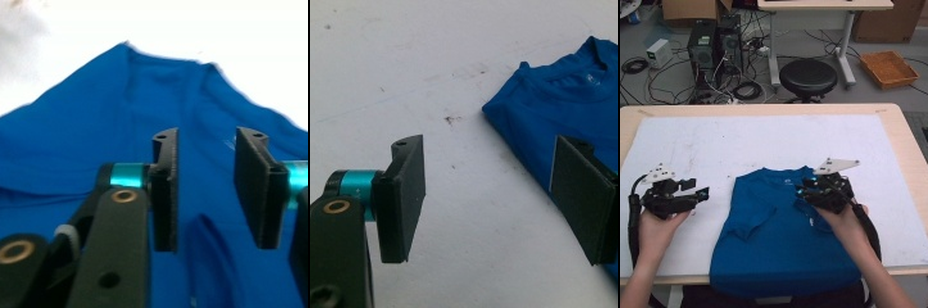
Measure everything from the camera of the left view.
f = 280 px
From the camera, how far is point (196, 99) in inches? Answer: 8.8 inches.
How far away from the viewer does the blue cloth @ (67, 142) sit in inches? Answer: 8.5 inches.
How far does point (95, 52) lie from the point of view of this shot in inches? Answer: 11.1 inches.
